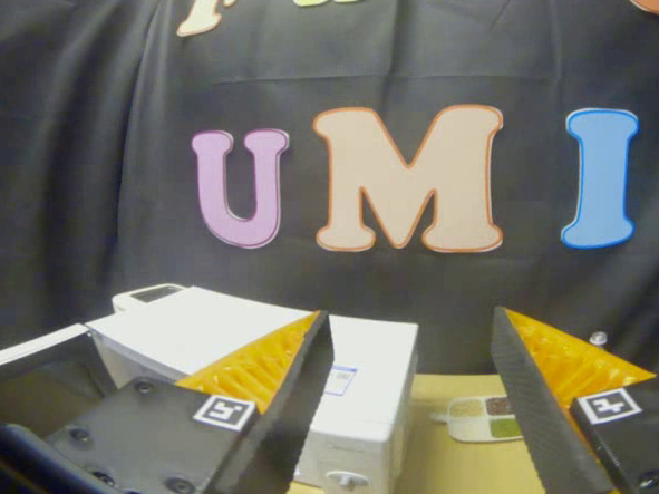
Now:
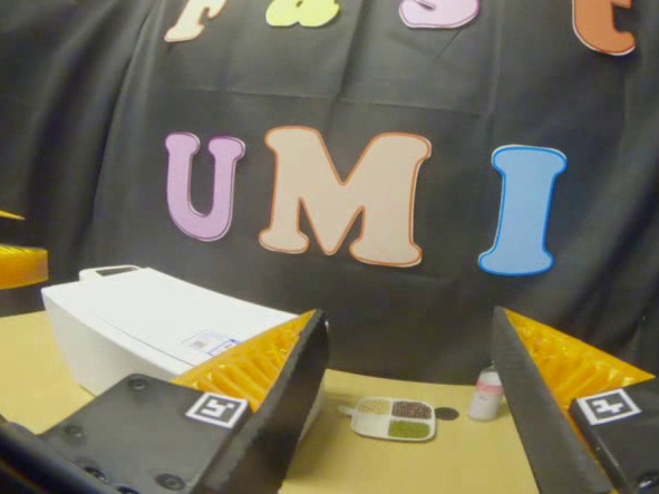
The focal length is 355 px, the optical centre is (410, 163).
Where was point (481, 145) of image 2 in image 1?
[552, 111]
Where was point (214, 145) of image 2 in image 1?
[251, 140]
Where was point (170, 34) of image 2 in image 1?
[182, 28]
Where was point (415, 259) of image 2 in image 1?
[495, 241]
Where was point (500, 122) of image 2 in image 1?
[569, 86]
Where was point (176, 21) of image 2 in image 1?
[188, 14]
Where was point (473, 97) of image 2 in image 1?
[537, 63]
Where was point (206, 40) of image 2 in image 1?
[227, 29]
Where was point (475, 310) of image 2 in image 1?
[560, 292]
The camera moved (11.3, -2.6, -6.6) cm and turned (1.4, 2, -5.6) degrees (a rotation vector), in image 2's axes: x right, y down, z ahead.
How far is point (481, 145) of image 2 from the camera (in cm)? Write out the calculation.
Same point in image 1: (552, 111)
Lens distortion: too large to triangulate
Depth by eye ≈ 70.4 cm
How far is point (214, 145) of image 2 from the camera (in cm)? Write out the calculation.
Same point in image 1: (251, 140)
Lens distortion: too large to triangulate
Depth by eye ≈ 75.5 cm
